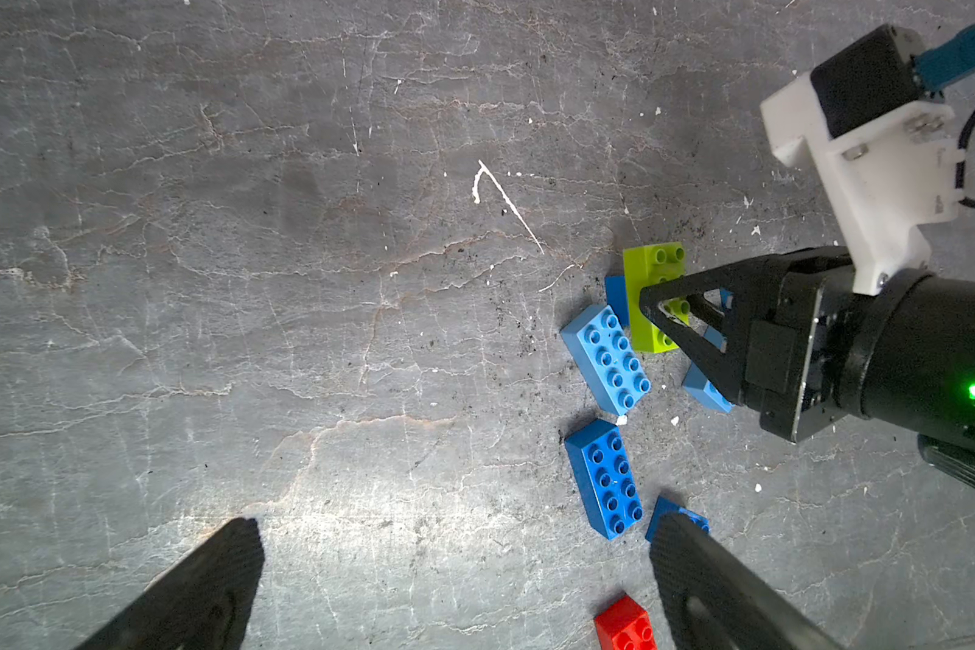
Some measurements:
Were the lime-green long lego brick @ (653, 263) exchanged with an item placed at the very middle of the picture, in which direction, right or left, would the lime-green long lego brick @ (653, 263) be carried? Left.
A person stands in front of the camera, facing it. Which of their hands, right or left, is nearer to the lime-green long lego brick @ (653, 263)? Left.
